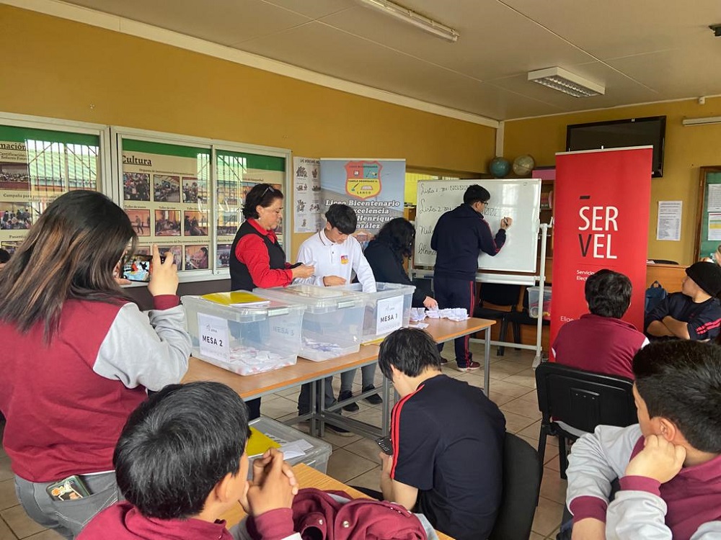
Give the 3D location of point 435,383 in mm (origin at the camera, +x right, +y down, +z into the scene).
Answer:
(224, 341, 1550)

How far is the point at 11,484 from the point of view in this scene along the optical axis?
107 inches

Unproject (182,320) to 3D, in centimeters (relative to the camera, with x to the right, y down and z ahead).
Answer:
(-50, 14, 144)

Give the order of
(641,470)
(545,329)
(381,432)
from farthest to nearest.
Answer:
(545,329)
(381,432)
(641,470)

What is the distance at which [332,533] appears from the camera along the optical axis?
1.00 m

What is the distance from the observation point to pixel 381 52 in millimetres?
4539

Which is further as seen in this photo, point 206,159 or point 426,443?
point 206,159

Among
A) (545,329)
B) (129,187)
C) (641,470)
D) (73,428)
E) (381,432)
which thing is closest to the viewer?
(641,470)

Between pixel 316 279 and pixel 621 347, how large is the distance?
182 cm

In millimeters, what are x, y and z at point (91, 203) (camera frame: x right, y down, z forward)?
(-646, -160, 1239)

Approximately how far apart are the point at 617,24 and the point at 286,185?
307 centimetres

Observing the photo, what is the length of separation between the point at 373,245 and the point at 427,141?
3.16 m

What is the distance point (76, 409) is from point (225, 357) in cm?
110

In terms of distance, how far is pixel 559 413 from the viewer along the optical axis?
2488 mm

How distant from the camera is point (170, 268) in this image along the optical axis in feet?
4.90

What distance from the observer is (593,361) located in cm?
244

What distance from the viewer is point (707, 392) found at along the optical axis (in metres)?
1.03

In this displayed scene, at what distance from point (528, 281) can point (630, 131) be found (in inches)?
123

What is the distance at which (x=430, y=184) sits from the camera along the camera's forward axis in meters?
5.50

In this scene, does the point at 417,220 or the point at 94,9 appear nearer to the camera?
the point at 94,9

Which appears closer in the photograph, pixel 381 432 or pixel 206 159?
pixel 381 432

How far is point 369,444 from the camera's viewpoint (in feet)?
10.9

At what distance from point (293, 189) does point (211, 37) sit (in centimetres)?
153
